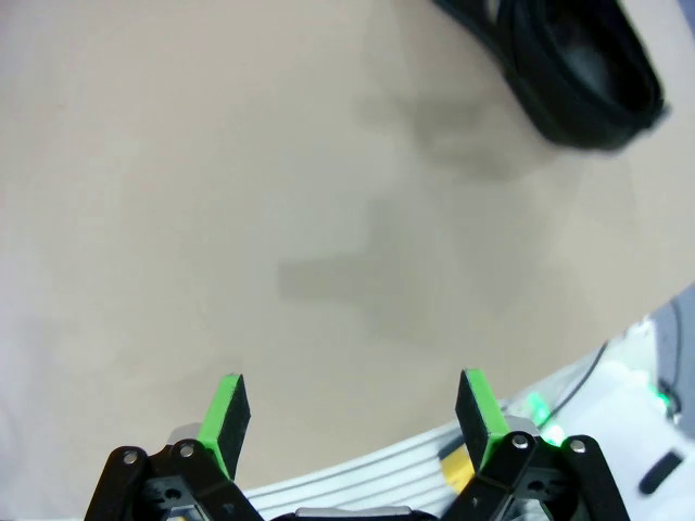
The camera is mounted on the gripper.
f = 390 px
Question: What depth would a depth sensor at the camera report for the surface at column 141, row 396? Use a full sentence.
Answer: From the lens, the surface at column 141, row 396 is about 30.5 cm away.

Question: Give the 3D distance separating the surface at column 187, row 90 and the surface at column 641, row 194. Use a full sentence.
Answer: The estimated distance from the surface at column 641, row 194 to the surface at column 187, row 90 is 36.5 cm.

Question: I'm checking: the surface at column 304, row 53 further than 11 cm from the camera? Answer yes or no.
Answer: yes

